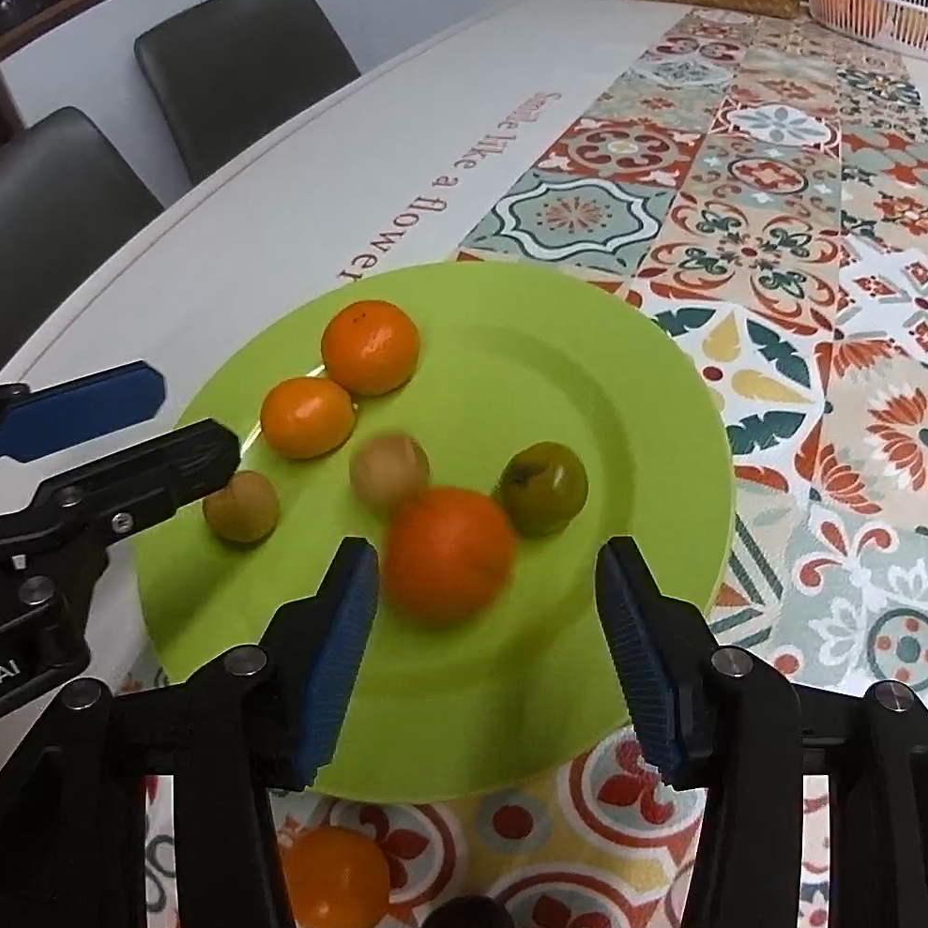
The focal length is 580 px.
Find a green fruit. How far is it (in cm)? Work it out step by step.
Position in the image: (543, 487)
Edge pixels: (520, 452), (567, 523)
Size in pixels = √((567 − 520)² + (523 − 452)²) = 85 px
True size ≈ 2.7 cm
Distance = focal length × true size / size in pixels = 580 × 2.7 / 85 = 18.4 cm
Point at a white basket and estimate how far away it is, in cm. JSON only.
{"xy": [888, 13], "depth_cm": 47.4}
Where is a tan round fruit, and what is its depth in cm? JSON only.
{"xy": [241, 512], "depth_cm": 19.0}
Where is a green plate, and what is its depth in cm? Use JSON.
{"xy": [527, 352], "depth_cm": 23.8}
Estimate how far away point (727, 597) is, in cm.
16.8
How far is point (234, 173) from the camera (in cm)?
45.5
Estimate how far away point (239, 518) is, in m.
0.190
